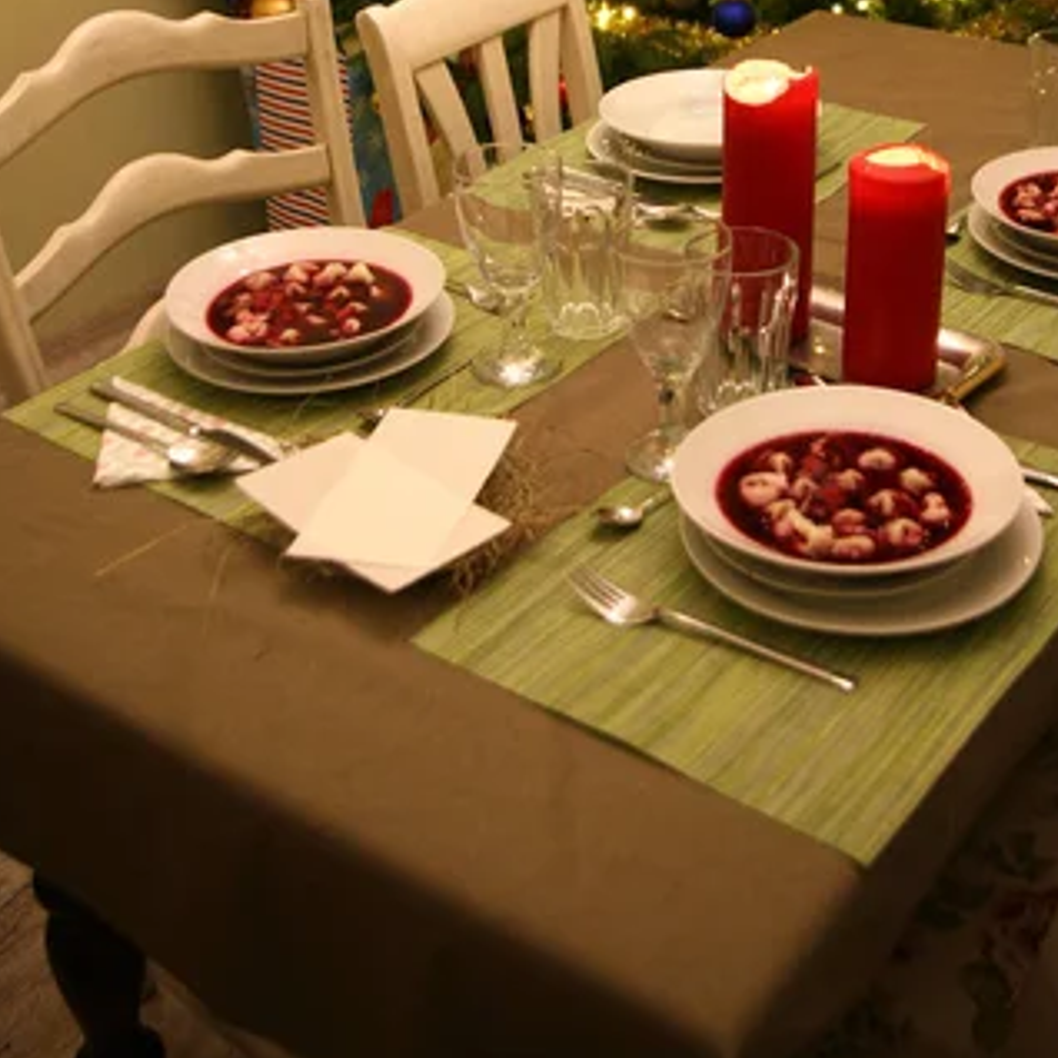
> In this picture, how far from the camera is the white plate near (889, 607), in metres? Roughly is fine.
Roughly 1.63 m.
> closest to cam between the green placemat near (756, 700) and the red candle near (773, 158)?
The green placemat.
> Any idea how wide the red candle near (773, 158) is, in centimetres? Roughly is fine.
Roughly 7 cm.
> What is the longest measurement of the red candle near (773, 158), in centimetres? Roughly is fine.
Roughly 21 cm.
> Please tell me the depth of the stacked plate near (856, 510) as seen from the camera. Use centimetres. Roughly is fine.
Roughly 168 cm.
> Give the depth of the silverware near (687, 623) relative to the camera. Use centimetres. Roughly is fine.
Roughly 163 cm.
